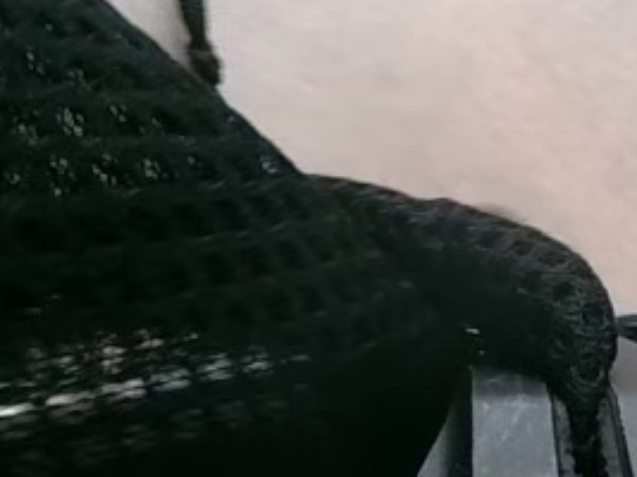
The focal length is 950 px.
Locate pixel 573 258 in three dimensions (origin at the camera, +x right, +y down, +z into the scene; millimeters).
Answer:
(23, 2, 82)

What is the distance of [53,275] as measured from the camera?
0.09m

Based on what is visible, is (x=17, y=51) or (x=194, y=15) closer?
(x=17, y=51)

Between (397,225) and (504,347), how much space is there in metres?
0.02

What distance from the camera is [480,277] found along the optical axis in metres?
0.09

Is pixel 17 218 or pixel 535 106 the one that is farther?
pixel 535 106

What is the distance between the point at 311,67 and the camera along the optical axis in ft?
0.62

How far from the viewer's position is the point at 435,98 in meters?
0.21

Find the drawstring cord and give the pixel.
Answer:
(192, 1)

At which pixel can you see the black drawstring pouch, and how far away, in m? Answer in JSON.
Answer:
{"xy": [13, 337], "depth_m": 0.085}

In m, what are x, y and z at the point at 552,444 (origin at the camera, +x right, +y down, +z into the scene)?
(0.017, 0.015, 0.067)

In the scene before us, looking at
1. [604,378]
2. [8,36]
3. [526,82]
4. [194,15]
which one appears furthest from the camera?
[526,82]

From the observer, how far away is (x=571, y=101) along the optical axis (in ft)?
0.78

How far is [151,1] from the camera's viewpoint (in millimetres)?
175

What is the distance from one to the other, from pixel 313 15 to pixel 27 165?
0.384 ft

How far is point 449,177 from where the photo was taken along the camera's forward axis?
0.658 ft

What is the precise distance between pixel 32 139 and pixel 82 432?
27 millimetres

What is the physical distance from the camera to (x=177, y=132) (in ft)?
0.34

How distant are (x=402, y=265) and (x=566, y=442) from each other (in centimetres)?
2.9
